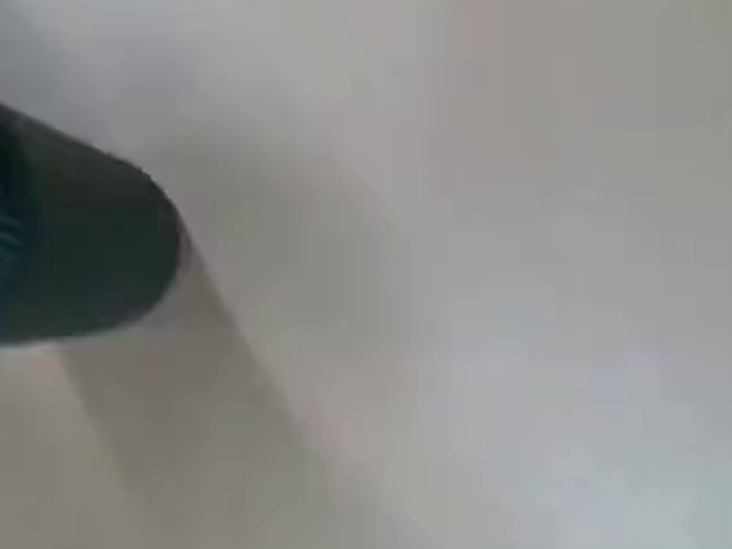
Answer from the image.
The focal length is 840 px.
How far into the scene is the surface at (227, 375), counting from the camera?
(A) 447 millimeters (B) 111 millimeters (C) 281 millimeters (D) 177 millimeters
(A)
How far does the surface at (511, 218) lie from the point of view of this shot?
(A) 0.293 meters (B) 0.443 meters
(B)
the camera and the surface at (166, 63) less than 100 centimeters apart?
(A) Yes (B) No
(A)
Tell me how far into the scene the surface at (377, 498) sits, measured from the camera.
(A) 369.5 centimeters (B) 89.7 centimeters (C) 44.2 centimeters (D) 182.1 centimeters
(C)
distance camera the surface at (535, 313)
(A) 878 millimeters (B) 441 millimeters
(B)
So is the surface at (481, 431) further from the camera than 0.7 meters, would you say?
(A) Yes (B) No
(B)
